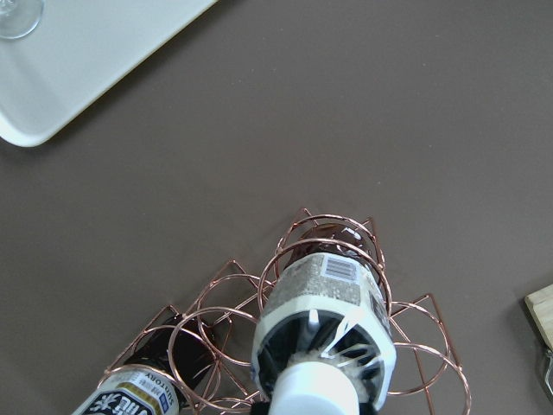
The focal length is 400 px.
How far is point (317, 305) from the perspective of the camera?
169 mm

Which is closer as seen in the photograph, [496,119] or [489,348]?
[496,119]

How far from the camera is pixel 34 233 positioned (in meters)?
0.397

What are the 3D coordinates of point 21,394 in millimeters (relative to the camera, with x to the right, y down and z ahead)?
(-297, 218, 459)

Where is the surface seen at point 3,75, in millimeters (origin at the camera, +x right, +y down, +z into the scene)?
(-242, -116, 352)

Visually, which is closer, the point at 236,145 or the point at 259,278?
the point at 236,145

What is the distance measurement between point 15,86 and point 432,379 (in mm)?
484

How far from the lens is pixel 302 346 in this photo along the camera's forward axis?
0.530 ft

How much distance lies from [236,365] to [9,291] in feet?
0.826

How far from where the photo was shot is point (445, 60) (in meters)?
0.324

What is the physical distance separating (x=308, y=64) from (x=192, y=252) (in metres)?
0.204

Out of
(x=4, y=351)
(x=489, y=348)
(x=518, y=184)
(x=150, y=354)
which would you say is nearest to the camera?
(x=150, y=354)

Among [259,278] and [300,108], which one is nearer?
[300,108]

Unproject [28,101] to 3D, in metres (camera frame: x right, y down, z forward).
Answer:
(-0.224, -0.094, 0.357)

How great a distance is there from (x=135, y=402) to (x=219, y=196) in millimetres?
179

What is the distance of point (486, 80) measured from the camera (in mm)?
326

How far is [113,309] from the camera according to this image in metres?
0.417

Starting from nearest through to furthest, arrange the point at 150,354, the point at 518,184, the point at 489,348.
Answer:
the point at 150,354
the point at 518,184
the point at 489,348

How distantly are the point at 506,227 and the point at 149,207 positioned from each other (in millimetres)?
330

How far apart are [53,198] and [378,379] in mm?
348

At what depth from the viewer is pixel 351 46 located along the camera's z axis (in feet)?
1.069

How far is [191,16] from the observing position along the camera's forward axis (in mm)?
323

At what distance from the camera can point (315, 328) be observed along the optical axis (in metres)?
0.164
